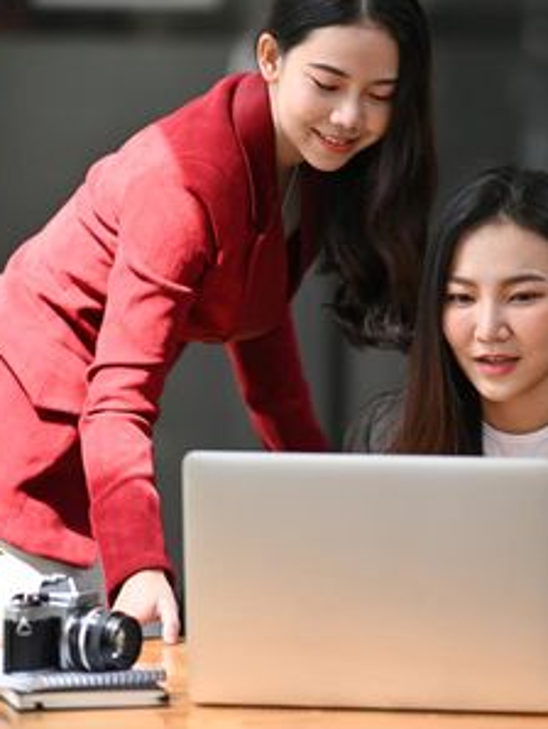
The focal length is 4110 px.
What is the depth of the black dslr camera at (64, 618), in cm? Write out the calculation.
Opposite edges: (2, 629), (142, 630)
True size ≈ 12.8 cm
Apparent size = √((142 - 2)² + (630 - 629)²) = 140 px
Distance = focal length × true size / apparent size = 4110 × 12.8 / 140 = 375.8 cm
